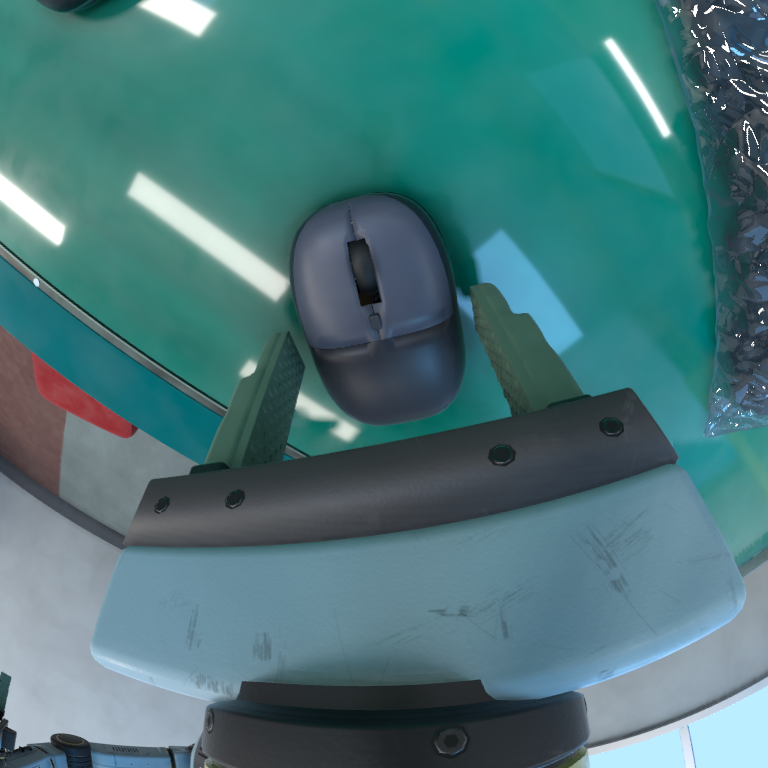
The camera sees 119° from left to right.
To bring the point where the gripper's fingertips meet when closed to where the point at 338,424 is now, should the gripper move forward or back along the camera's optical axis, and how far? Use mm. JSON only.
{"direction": "forward", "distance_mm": 53}

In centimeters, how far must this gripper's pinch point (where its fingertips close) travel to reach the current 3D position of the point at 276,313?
5.0

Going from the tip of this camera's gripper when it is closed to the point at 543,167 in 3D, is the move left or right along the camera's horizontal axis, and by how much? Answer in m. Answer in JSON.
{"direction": "right", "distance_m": 0.064}

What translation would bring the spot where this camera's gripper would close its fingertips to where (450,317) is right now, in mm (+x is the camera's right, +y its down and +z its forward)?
(25, -1, -18)

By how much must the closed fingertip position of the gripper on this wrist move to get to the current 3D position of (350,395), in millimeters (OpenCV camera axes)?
(-13, 28, -5)

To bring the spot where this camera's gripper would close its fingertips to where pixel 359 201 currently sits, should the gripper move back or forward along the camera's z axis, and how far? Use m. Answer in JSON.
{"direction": "back", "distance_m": 0.031}

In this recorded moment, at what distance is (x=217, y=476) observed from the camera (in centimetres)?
7.2

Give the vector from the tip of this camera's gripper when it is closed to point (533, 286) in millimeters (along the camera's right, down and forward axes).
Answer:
(68, -21, 3)

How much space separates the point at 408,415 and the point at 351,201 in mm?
90

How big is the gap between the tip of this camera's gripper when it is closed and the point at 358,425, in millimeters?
72

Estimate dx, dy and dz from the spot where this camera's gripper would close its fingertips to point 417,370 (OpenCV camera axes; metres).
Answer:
(0.013, 0.018, -0.013)

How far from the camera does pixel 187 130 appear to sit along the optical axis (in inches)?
4.22

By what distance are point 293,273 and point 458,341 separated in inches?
2.64

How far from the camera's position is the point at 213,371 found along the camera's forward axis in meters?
0.18

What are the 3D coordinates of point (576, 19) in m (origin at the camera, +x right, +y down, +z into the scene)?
(0.075, -0.141, 0.079)

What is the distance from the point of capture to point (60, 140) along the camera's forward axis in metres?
0.10

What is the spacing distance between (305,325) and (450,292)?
5.5 centimetres

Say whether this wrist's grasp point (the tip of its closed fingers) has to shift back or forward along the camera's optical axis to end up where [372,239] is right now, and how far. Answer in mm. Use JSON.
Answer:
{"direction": "back", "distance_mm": 32}

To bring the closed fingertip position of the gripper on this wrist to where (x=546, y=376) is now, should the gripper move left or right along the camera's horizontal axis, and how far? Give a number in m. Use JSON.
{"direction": "right", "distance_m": 0.042}

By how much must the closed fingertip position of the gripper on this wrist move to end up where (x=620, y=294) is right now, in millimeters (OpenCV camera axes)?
(119, -22, 4)
